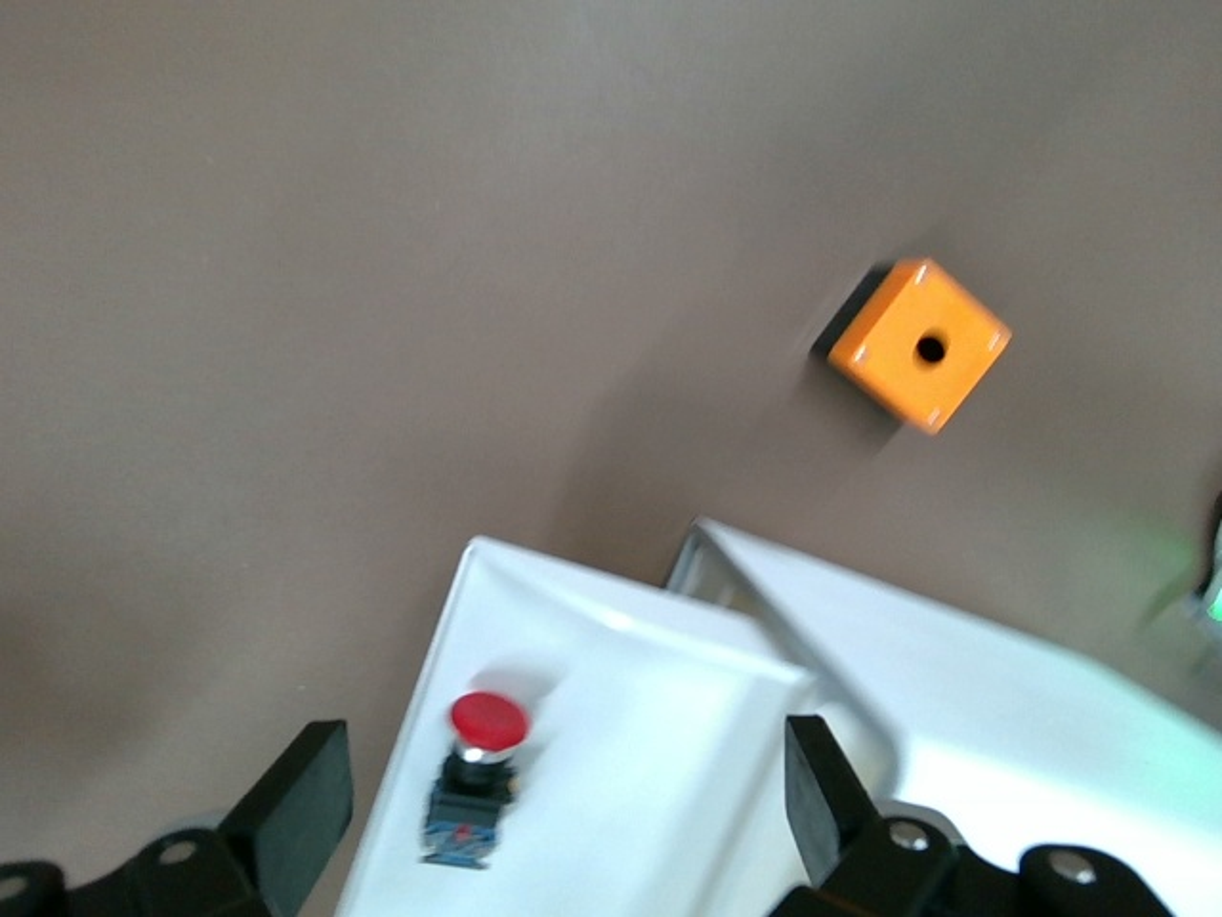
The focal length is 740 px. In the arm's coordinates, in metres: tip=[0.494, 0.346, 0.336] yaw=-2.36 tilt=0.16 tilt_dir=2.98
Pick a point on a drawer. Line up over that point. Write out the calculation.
Drawer: at (575, 598)
Where the gripper would land: (544, 427)
Gap right in the picture ≈ 0.010 m
Gap up in the picture ≈ -0.034 m
Picture right, in the arm's axes = (cos(yaw), sin(yaw)) = (cos(-2.36), sin(-2.36)) = (-0.710, -0.704)
Picture up, in the arm's axes = (-sin(yaw), cos(yaw)) = (0.704, -0.710)
Move = gap right × picture right + gap up × picture up = 0.010 × (-0.710, -0.704) + (-0.034) × (0.704, -0.710) = (-0.031, 0.017) m
Target = tip + move = (0.494, 0.346) + (-0.031, 0.017) = (0.463, 0.363) m
Length of the move = √((-0.031)² + 0.017²) = 0.035 m
Already lined up (within 0.02 m)? 0.035 ≥ 0.02, so no
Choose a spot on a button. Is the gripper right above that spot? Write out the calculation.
Button: at (480, 770)
Where the gripper would land: (544, 427)
Gap right in the picture ≈ -0.036 m
Gap up in the picture ≈ -0.122 m
Picture right, in the arm's axes = (cos(yaw), sin(yaw)) = (cos(-2.36), sin(-2.36)) = (-0.710, -0.704)
Picture up, in the arm's axes = (-sin(yaw), cos(yaw)) = (0.704, -0.710)
Move = gap right × picture right + gap up × picture up = -0.036 × (-0.710, -0.704) + (-0.122) × (0.704, -0.710) = (-0.060, 0.112) m
Target = tip + move = (0.494, 0.346) + (-0.060, 0.112) = (0.434, 0.458) m
Length of the move = √((-0.060)² + 0.112²) = 0.127 m
Lined up (within 0.02 m)? 0.127 ≥ 0.02, so no
